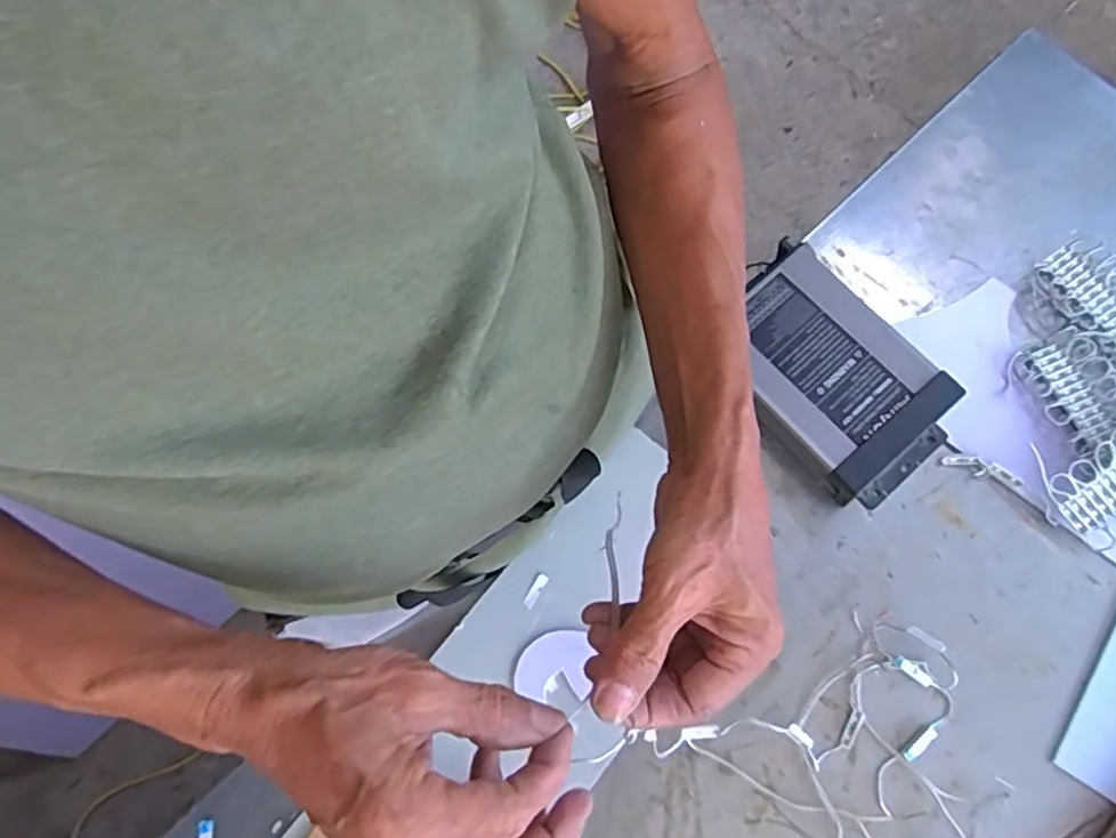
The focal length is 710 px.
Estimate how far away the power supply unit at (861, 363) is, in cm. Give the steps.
Edges: (748, 286), (930, 454)
True size ≈ 18.4 cm
Size in pixels = √((930 − 748)² + (454 − 286)²) = 248 px
Distance from the camera = focal length × true size ÷ size in pixels = 710 × 18.4 ÷ 248 = 52.7 cm
